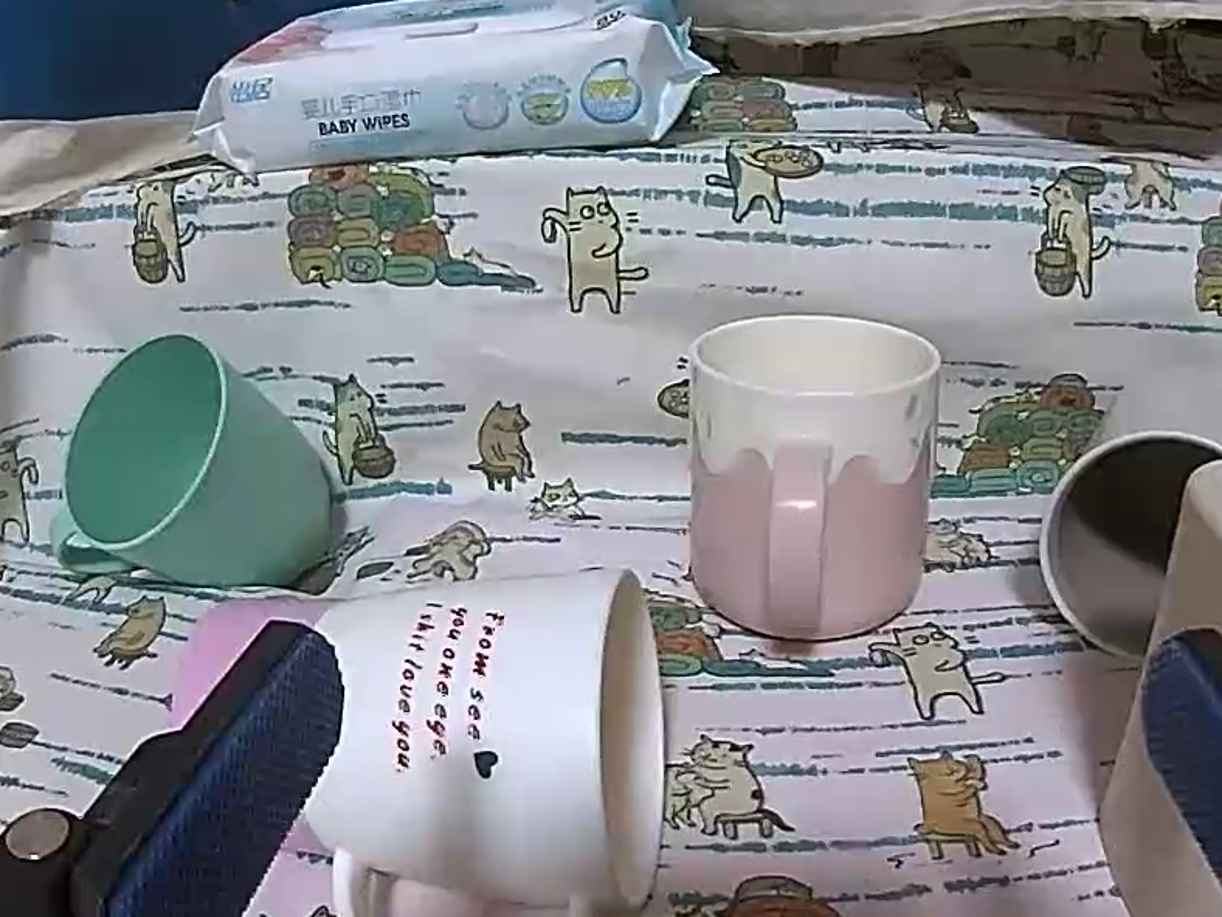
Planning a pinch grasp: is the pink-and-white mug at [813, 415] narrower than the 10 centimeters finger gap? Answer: Yes
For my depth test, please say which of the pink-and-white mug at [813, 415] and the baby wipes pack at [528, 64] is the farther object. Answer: The baby wipes pack
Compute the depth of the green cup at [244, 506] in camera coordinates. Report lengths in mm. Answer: Around 320 millimeters
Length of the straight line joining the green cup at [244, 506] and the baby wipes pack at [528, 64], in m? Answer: Around 0.202 meters
